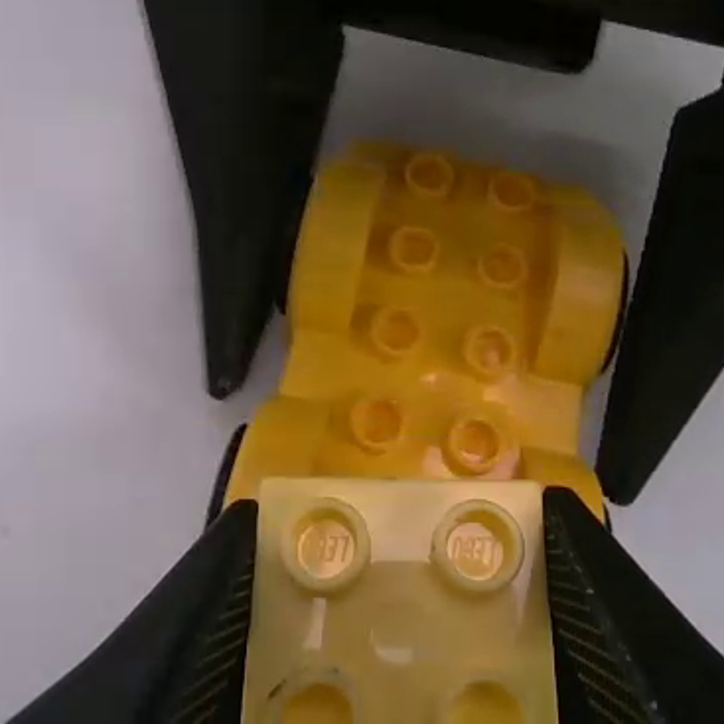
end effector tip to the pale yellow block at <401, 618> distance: 1.4 centimeters
